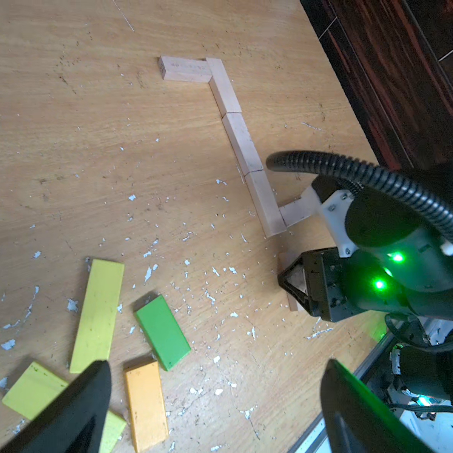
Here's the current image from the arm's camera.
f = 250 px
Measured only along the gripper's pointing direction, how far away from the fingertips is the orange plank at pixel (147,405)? 3 in
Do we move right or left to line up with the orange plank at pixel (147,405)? left
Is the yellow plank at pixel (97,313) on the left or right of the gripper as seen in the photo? left
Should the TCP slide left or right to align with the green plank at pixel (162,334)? left
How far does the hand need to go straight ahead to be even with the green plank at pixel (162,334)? 4 in
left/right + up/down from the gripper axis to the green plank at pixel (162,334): 2 in left, then 4 in down
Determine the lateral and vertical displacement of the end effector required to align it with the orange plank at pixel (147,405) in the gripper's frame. 2 in left, then 6 in down
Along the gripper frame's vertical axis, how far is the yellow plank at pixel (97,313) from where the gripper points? 3 in down
